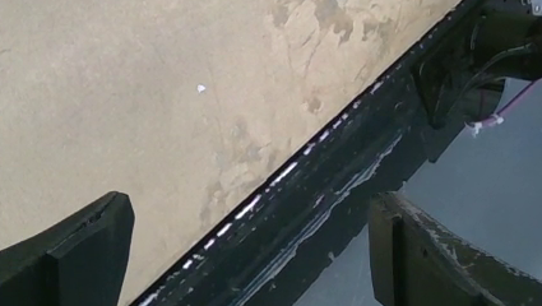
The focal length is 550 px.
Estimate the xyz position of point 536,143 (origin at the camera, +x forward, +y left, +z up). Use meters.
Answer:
(0.699, -0.344, 0.013)

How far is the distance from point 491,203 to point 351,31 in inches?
13.56

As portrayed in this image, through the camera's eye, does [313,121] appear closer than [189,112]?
No

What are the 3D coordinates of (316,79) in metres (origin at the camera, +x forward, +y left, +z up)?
(0.429, -0.037, 0.058)

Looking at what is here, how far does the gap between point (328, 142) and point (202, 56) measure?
14.5 centimetres

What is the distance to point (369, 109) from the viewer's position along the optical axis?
0.474 m

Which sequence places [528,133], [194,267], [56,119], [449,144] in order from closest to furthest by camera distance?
[56,119], [194,267], [449,144], [528,133]

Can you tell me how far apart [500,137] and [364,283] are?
0.823 feet

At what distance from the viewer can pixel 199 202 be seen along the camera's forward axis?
0.390 meters

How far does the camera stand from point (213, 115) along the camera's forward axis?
1.234 feet

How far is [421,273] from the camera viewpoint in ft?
0.342

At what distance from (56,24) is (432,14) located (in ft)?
1.133

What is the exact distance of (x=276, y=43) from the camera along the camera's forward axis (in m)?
0.392

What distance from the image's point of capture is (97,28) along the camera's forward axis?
30.7 centimetres

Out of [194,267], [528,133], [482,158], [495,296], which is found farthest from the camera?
[528,133]

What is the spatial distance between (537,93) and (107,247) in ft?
2.164

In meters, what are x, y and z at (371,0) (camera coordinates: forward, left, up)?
(0.443, -0.084, 0.126)

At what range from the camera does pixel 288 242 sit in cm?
45.3

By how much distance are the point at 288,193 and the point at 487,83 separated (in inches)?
10.68

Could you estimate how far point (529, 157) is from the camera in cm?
69.9

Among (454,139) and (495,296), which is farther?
(454,139)

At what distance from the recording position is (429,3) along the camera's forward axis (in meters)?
0.493

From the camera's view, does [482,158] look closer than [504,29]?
No
